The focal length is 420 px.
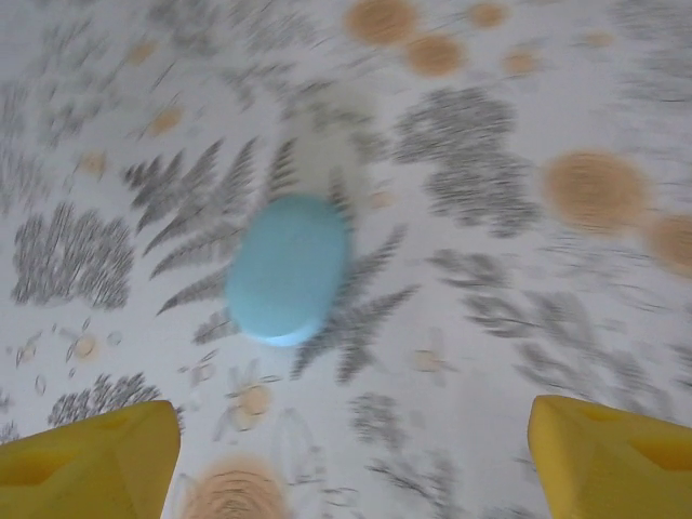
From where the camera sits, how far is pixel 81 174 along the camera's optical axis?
0.711ft

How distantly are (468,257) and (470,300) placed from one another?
0.018 meters

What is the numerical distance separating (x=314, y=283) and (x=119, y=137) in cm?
15.0

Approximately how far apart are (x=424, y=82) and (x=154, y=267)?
6.28 inches

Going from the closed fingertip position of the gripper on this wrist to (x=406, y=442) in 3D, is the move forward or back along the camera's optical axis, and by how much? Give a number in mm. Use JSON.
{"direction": "forward", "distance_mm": 59}

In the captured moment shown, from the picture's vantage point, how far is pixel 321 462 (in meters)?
0.153

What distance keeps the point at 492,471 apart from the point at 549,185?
12.0 centimetres

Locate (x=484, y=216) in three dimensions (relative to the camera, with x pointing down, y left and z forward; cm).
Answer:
(-1.8, -5.9, 18.2)

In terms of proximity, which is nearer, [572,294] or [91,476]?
[91,476]

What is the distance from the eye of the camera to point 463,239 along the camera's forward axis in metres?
0.180

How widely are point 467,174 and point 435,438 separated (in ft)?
0.370

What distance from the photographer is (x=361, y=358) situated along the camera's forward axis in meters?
0.166

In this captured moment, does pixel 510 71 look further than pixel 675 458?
Yes

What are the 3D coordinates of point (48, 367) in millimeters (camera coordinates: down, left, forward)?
(46, 129, 179)

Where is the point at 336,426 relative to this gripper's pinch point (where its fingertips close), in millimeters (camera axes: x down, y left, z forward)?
(27, 6, 64)

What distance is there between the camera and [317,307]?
151mm

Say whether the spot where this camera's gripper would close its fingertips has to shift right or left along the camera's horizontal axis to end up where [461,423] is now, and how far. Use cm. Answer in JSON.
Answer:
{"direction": "right", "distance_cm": 3.9}

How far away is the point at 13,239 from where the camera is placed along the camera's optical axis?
206 millimetres

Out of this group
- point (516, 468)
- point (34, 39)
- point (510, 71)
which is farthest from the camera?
point (34, 39)

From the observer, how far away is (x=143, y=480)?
7.9 centimetres

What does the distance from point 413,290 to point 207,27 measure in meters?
0.201

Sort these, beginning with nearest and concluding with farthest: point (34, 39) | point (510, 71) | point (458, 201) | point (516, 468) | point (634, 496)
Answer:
point (634, 496), point (516, 468), point (458, 201), point (510, 71), point (34, 39)

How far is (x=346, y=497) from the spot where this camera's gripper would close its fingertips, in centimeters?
7.3

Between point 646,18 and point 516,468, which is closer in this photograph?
point 516,468

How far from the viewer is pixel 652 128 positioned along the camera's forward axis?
19.0 cm

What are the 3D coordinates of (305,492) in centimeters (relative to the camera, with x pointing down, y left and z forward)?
(8.3, 1.6, 15.0)

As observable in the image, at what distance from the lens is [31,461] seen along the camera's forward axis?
0.231 feet
